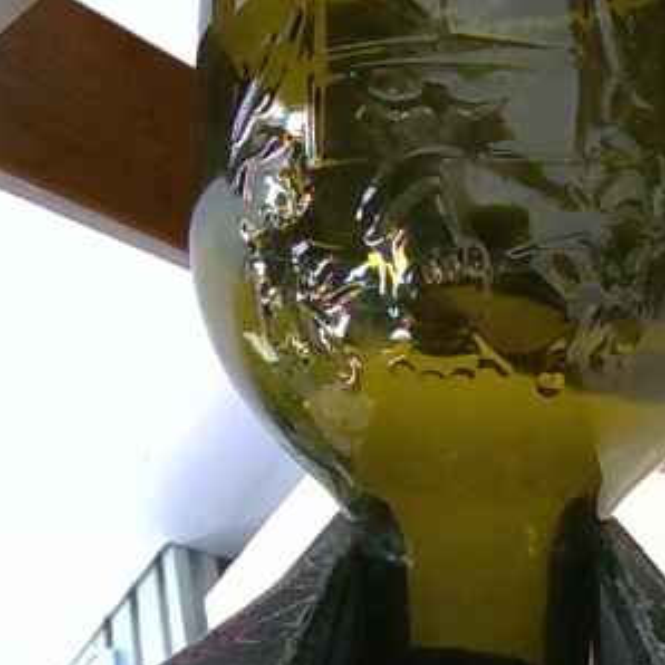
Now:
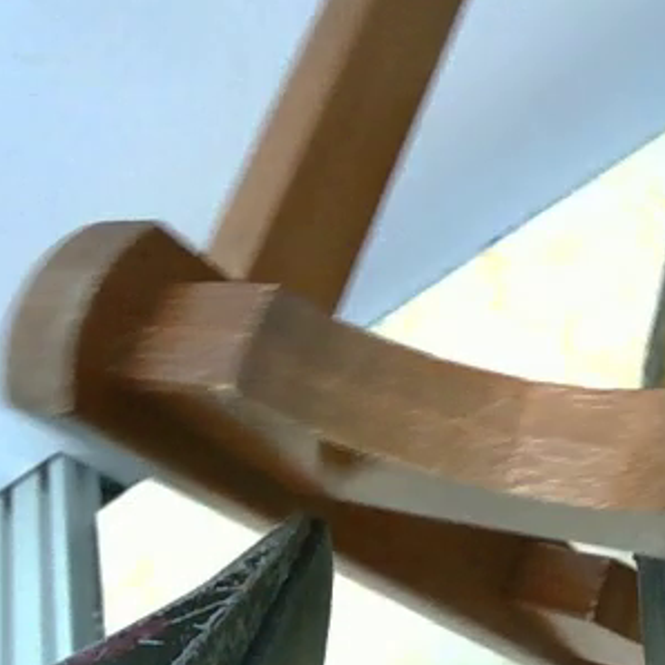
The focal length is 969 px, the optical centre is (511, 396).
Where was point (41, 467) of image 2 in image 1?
[158, 557]
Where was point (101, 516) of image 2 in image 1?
[209, 601]
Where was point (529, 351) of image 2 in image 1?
hidden
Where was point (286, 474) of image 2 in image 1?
moved
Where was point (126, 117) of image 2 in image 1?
hidden
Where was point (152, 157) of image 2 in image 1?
hidden
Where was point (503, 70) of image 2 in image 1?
hidden
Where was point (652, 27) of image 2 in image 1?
out of view
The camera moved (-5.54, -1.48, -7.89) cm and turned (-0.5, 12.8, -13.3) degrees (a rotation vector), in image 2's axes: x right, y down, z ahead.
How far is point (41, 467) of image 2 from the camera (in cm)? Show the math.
Match in image 1: (158, 557)
Lens distortion: small
Without the rotation = (158, 557) rotated by (0.5, -12.8, 13.3) degrees = (-143, 445)
Parallax in x = -143 - 41 = -184 px
Pixels from centre = -143 - 511 = -654 px
Depth = (focal length × move right - pixels from centre × move ahead) / parallax = (969 × (-5.54) - (-654) × (-7.89)) / (-184) = (-5368.26 - 5160.06) / (-184) = -10528.32 / (-184) = 57.2 cm
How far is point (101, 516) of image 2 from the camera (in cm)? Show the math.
Match in image 1: (209, 601)
Lens distortion: small
Without the rotation = (209, 601) rotated by (0.5, -12.8, 13.3) degrees = (-93, 504)
Parallax in x = -93 - 101 = -194 px
Pixels from centre = -93 - 511 = -604 px
Depth = (focal length × move right - pixels from centre × move ahead) / parallax = (969 × (-5.54) - (-604) × (-7.89)) / (-194) = (-5368.26 - 4765.56) / (-194) = -10133.82 / (-194) = 52.2 cm
